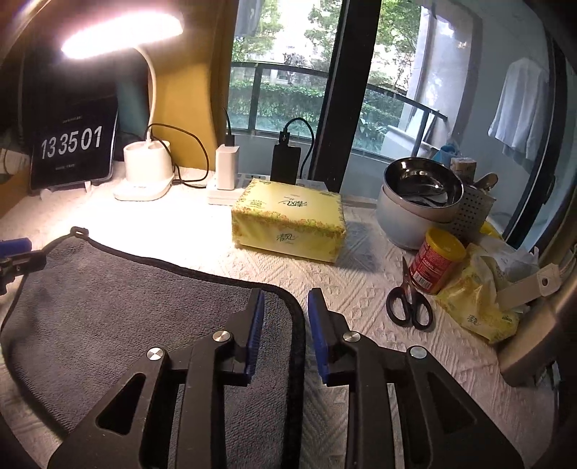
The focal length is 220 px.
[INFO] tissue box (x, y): x=289, y=220
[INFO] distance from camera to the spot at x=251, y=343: 7.7 centimeters
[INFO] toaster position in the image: not found
